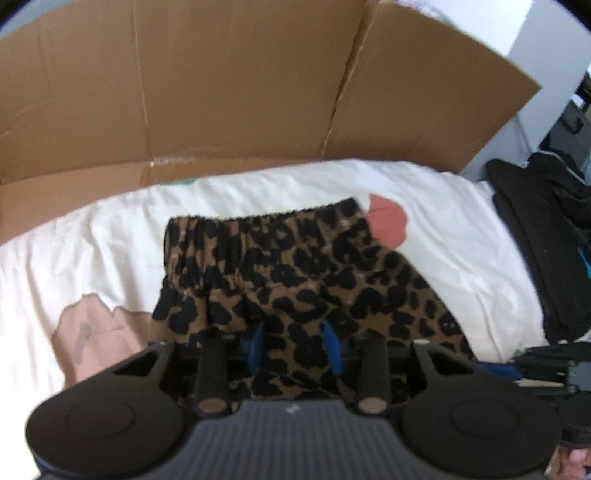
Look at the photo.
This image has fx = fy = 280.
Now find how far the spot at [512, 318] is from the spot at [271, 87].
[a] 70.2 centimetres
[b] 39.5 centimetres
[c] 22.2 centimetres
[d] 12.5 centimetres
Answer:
b
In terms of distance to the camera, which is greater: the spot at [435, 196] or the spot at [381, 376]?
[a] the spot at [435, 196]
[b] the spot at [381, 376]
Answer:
a
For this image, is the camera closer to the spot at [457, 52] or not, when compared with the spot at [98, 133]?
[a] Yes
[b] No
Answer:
a
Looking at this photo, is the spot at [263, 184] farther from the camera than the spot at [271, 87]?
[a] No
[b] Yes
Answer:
b
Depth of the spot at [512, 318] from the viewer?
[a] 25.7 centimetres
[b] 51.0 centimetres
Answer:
a
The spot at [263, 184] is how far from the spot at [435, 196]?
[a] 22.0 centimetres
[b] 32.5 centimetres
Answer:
a
